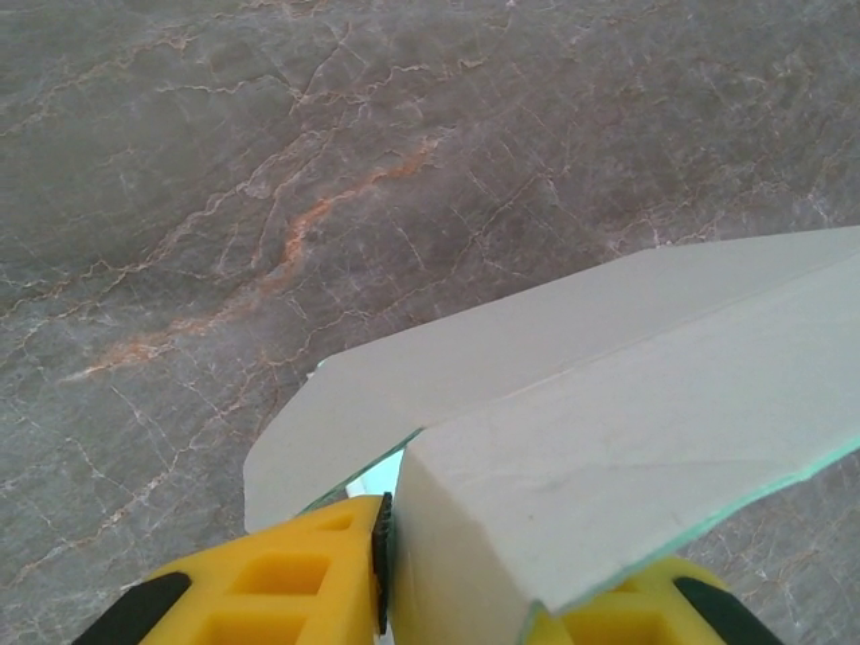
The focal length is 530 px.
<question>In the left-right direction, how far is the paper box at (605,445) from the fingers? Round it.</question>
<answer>Right 2cm.</answer>
